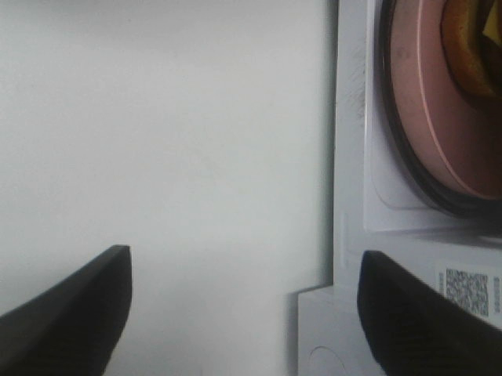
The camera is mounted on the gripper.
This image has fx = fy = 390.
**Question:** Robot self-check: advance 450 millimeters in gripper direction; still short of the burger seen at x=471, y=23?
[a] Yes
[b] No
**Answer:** b

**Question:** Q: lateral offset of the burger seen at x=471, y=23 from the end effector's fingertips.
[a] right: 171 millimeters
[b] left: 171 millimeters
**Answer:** a

